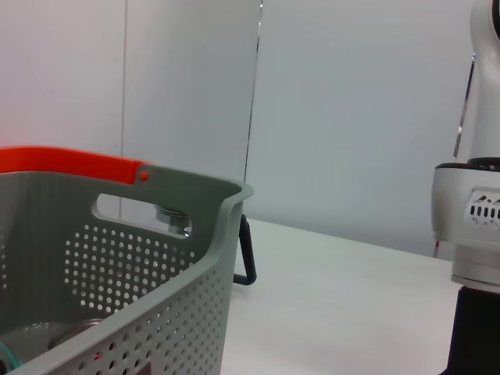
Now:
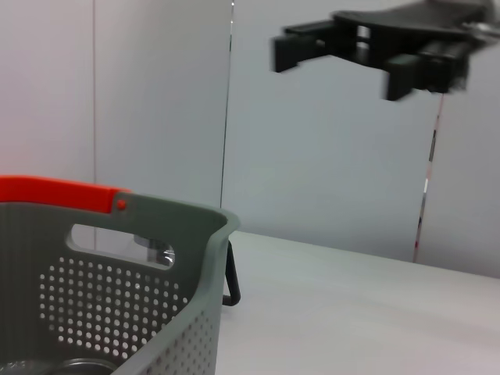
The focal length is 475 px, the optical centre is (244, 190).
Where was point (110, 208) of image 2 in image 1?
[133, 178]
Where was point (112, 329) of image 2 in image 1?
[131, 294]
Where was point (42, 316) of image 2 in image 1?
[66, 280]
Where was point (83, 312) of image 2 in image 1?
[105, 277]
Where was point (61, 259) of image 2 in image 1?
[86, 227]
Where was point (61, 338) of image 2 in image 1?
[83, 302]
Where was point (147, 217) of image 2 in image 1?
[167, 188]
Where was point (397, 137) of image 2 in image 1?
[420, 131]
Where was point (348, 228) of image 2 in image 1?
[368, 222]
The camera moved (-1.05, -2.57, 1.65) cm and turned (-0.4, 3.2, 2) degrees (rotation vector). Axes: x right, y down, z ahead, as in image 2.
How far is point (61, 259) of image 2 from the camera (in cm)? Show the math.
In image 1: (86, 227)
Lens distortion: small
With the camera's turn undone = (86, 227) rotated by (0.4, -3.2, -2) degrees = (57, 230)
Shift in y = 230 - 259 = -29 px
Pixels from centre = 230 - 190 = 40 px
Depth = (focal length · move down - pixels from centre · move ahead) / shift = (475 · (-2.57) - 40 · 1.65) / (-29) = (-1220.75 - 66) / (-29) = -1286.75 / (-29) = 44.4 cm
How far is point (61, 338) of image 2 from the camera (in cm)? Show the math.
In image 1: (83, 302)
Lens distortion: small
With the camera's turn undone = (83, 302) rotated by (0.4, -3.2, -2) degrees = (57, 307)
Shift in y = 307 - 338 = -31 px
Pixels from centre = 307 - 190 = 117 px
Depth = (focal length · move down - pixels from centre · move ahead) / shift = (475 · (-2.57) - 117 · 1.65) / (-31) = (-1220.75 - 193.05) / (-31) = -1413.8 / (-31) = 45.6 cm
